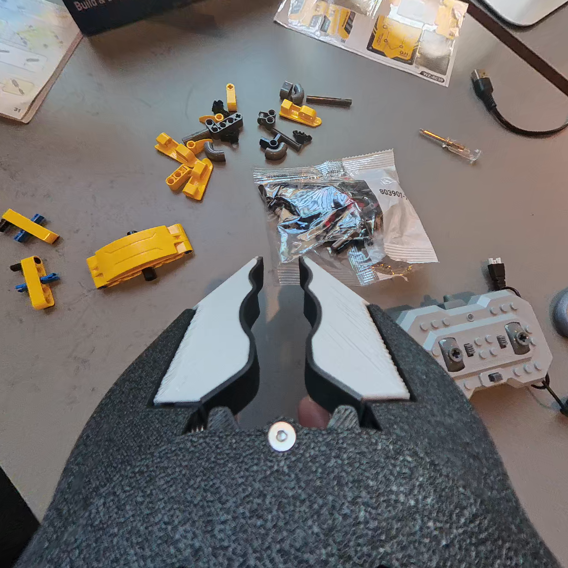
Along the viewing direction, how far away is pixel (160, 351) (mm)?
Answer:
76 mm
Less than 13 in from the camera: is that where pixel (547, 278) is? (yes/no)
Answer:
yes
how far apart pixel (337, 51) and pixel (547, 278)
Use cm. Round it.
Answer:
29 cm
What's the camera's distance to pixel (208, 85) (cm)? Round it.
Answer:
22 cm
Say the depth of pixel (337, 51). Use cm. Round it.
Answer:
24 cm
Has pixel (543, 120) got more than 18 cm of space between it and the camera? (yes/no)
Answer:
yes
